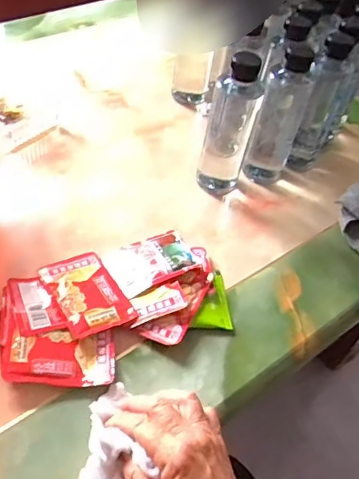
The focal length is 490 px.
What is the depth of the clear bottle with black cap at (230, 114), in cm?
57.6
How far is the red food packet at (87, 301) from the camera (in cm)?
50.0
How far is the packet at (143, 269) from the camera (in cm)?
53.3
